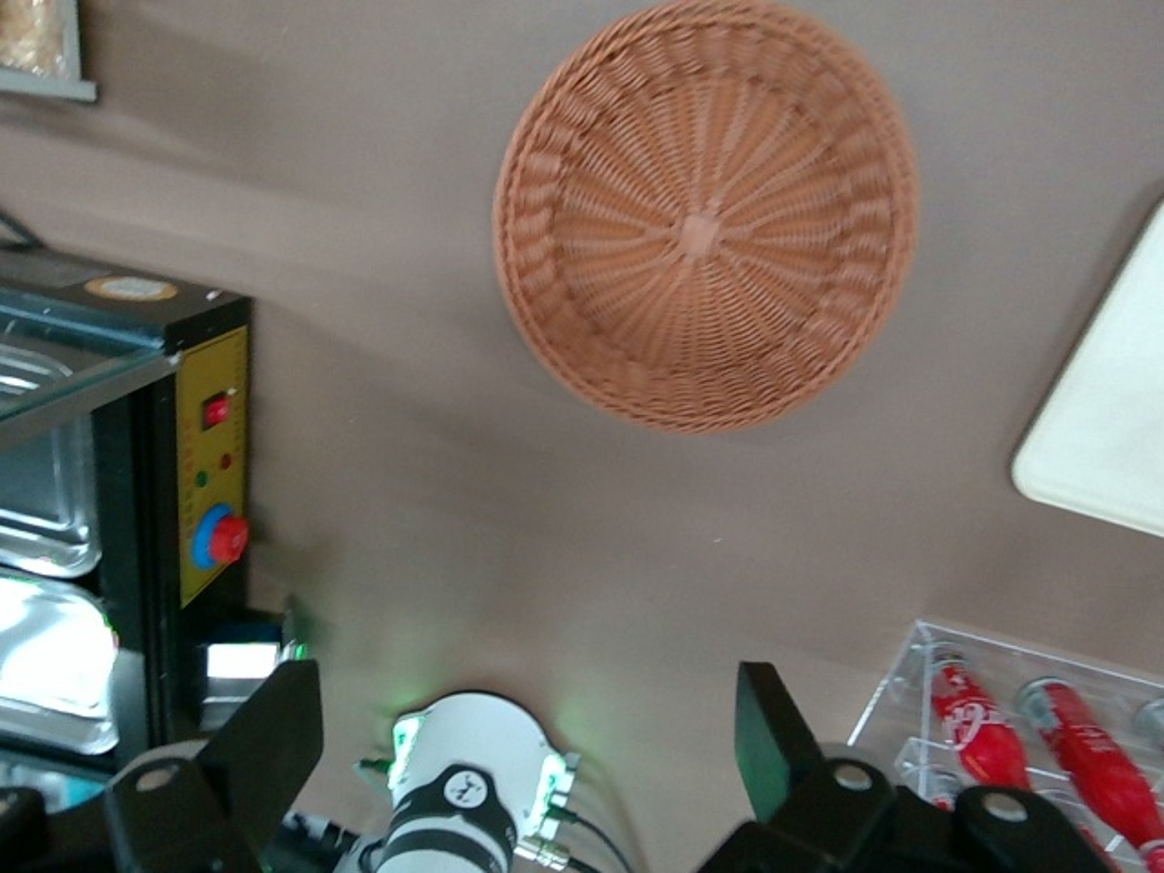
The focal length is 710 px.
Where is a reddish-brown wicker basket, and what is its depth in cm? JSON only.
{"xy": [706, 210], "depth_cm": 52.9}
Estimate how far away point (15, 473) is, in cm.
56.2
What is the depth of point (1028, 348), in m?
0.557
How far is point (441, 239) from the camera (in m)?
0.569
